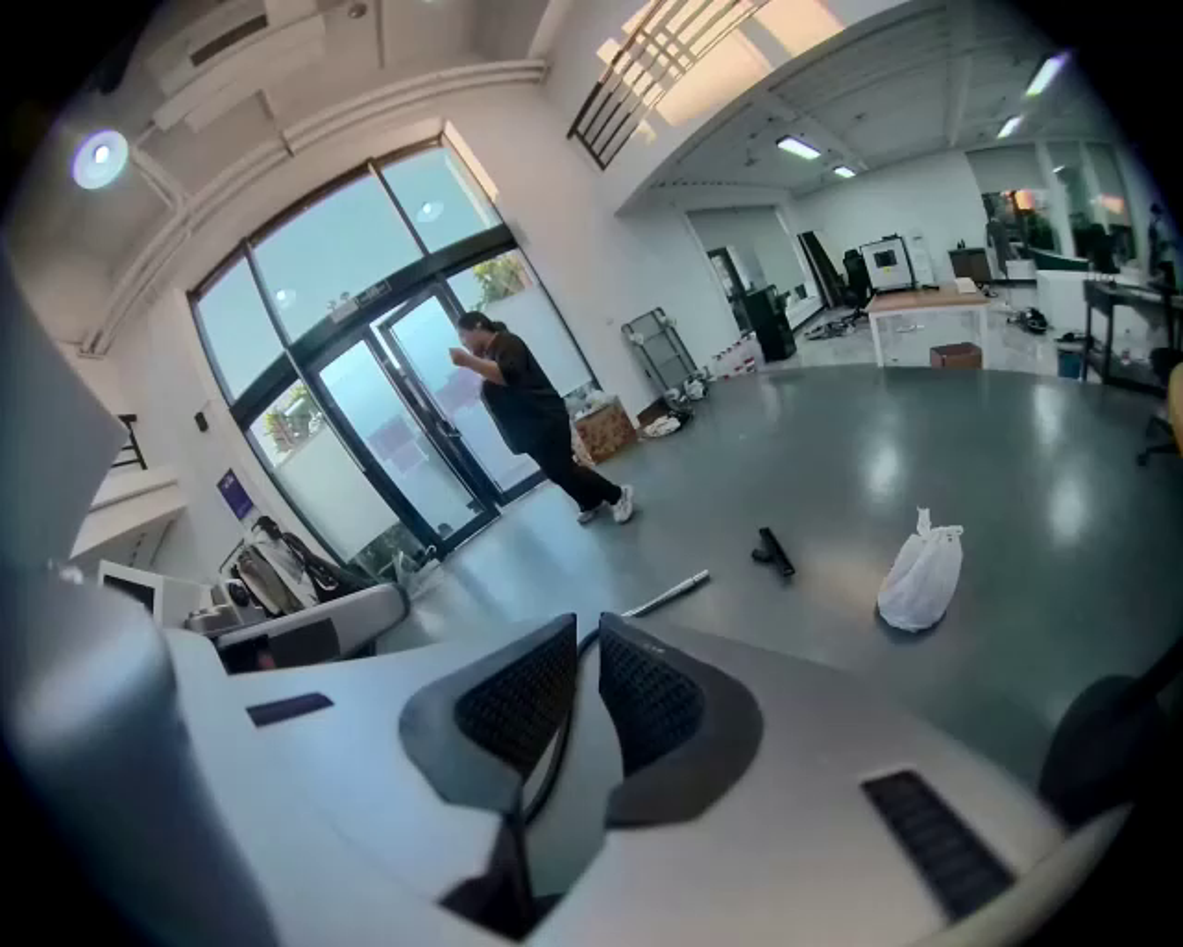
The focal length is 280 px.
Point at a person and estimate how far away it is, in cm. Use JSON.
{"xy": [533, 422], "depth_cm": 148.3}
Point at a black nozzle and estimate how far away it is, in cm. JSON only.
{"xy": [771, 552], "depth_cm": 97.5}
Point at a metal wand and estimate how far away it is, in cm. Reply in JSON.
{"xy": [666, 596], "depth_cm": 108.2}
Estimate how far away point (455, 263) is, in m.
2.24
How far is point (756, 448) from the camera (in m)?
1.64
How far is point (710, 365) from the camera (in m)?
3.43
